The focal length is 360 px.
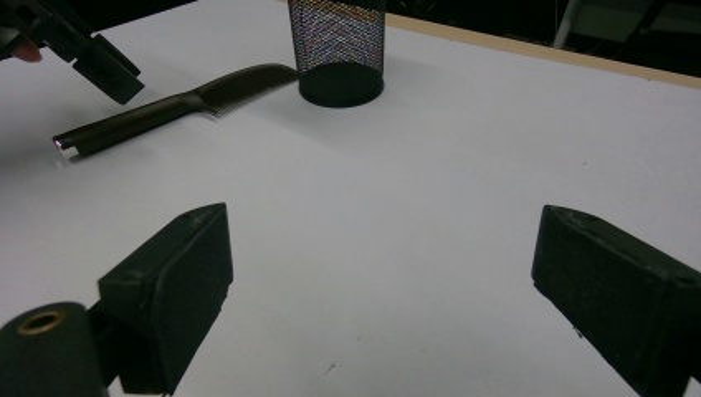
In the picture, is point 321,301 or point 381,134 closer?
point 321,301

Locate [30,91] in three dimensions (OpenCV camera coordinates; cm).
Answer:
(-32.2, -10.8, 36.1)

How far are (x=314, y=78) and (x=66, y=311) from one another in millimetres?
283

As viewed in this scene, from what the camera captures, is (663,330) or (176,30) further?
(176,30)

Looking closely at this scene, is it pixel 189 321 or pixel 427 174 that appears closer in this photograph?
pixel 189 321

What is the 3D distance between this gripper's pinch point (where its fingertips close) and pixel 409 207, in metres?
0.12

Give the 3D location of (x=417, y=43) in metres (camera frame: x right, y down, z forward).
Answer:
(0.081, -0.182, 0.420)

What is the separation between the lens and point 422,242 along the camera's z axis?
0.699ft

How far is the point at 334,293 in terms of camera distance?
7.51 inches

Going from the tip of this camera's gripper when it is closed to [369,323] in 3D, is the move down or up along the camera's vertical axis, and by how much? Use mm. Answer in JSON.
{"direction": "down", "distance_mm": 54}

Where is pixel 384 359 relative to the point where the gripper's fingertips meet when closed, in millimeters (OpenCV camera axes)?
(7, 66, 53)

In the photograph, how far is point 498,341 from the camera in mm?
170

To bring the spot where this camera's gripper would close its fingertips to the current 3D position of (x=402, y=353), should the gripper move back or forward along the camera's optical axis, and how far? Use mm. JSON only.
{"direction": "forward", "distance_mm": 55}

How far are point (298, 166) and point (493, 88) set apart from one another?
8.06 inches

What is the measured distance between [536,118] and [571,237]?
0.852ft

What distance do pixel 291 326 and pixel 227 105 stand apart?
0.751 ft

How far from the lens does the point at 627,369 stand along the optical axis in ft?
0.22

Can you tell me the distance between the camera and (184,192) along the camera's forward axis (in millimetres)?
250

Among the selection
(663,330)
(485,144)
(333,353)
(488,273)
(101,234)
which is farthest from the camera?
(485,144)

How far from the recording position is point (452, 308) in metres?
0.18

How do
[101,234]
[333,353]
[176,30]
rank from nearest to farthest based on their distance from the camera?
[333,353], [101,234], [176,30]

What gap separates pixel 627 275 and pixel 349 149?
225 mm

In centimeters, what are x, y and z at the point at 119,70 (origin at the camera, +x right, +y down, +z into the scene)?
(-17.2, -9.7, 26.8)

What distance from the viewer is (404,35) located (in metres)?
0.44

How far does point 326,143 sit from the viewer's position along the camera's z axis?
287mm

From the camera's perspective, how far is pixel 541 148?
27.3cm

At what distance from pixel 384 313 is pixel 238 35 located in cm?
41.5
